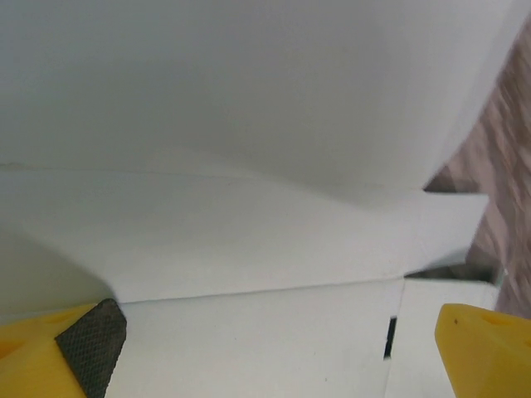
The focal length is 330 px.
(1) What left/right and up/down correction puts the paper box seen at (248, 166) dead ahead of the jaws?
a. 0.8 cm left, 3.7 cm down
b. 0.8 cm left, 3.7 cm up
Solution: b.
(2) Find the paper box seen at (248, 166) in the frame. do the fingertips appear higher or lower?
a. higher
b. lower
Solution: b.
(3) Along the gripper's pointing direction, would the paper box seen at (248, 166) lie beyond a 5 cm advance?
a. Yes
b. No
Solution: b.
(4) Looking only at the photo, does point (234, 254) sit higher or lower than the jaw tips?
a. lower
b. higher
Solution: b.
